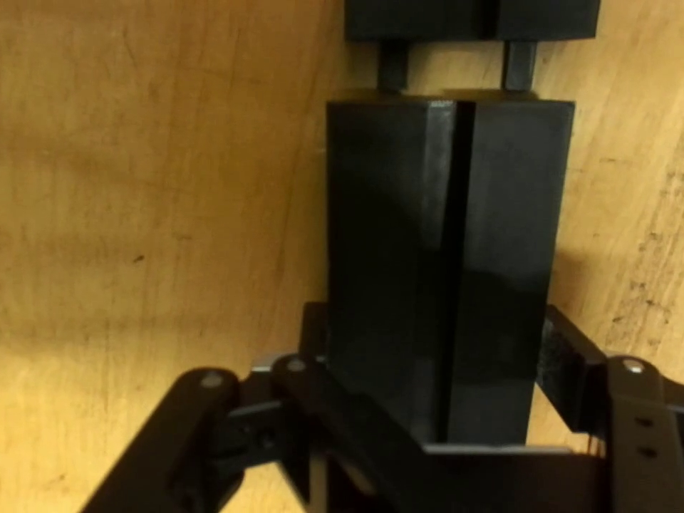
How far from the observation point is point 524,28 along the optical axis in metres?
0.130

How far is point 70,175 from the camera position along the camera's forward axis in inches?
6.02

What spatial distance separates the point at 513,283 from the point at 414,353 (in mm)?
33

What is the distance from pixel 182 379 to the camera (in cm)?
11.3

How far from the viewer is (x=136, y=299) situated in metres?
0.167

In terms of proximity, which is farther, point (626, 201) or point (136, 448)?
point (626, 201)

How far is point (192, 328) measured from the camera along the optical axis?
0.561 ft

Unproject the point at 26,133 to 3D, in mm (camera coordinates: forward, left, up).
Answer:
(149, 91, 35)

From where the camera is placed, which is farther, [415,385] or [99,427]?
[99,427]

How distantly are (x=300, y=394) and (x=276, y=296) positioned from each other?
63 mm

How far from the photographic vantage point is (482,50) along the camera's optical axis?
147 mm

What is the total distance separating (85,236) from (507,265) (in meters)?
0.125

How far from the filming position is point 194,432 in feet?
0.314

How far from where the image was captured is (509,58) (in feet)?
0.460

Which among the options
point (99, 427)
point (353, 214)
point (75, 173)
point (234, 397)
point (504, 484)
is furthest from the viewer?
point (99, 427)

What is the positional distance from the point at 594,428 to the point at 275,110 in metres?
0.118

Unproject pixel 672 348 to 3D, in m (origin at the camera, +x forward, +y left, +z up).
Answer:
(0.182, -0.114, -0.032)

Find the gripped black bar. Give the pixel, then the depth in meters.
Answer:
(439, 263), 0.146 meters
